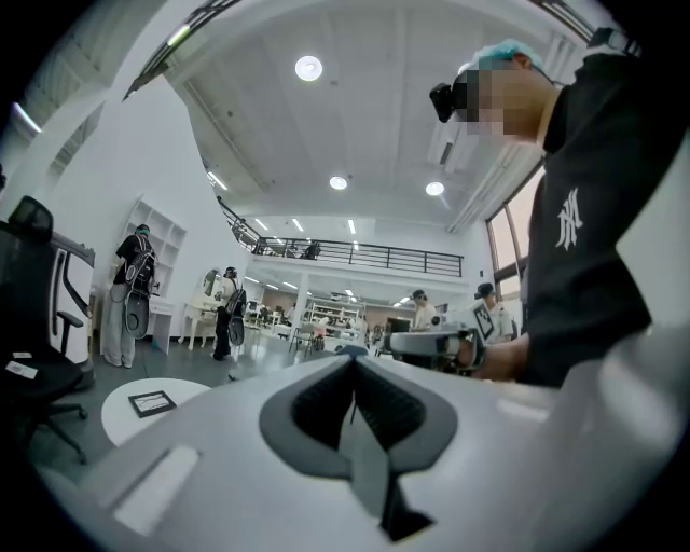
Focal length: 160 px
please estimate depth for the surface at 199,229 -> About 225.7 centimeters.
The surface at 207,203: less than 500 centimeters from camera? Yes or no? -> yes
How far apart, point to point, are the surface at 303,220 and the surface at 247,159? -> Somewhere around 380.6 centimeters.
